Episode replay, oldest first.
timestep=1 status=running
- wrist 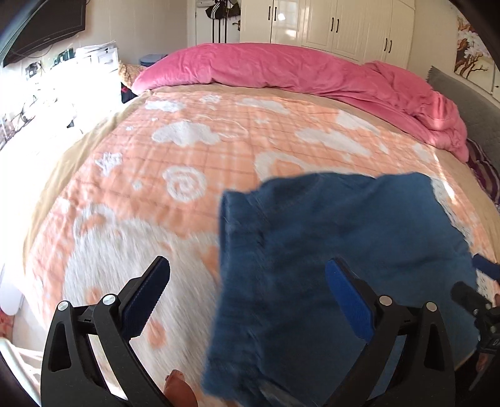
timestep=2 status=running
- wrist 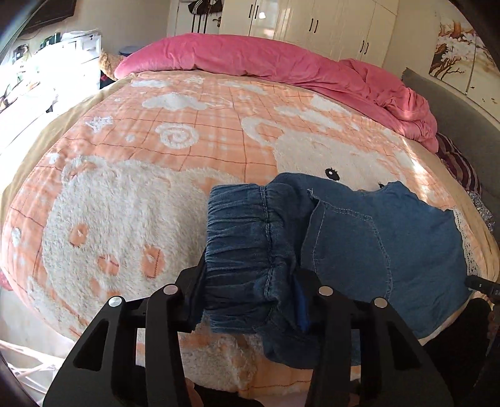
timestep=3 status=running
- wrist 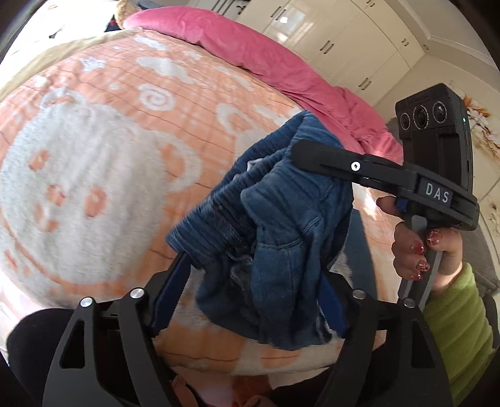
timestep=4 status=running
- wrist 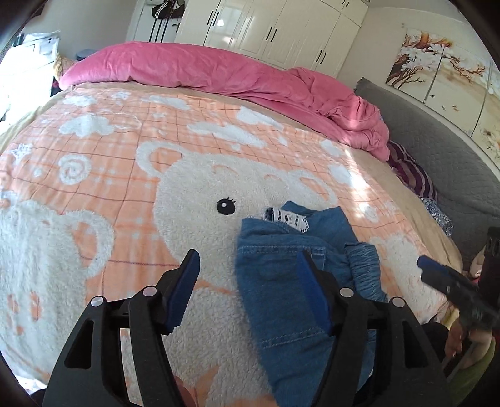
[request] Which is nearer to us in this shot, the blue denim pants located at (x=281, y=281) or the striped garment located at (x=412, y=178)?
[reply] Closer: the blue denim pants
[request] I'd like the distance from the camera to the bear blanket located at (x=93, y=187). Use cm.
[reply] Roughly 18.5 cm from the viewpoint.
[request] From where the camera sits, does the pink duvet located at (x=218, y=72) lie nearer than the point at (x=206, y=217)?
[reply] no
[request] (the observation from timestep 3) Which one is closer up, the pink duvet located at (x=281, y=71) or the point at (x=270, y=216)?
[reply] I'd say the point at (x=270, y=216).
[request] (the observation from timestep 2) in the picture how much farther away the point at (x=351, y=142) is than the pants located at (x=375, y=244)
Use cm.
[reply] That's about 20.8 cm.
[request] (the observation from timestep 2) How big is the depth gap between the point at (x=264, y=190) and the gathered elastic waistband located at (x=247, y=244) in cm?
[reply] It's 2.4 cm deeper.
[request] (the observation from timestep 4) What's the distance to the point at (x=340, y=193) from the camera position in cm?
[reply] About 39.7 cm.
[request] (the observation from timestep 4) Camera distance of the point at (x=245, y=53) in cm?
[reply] Looks like 197.5 cm.
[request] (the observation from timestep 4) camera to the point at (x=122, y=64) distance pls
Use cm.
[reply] 47.1 cm or so.
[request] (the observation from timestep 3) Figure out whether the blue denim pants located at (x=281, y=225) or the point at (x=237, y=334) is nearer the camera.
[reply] The blue denim pants located at (x=281, y=225) is closest.
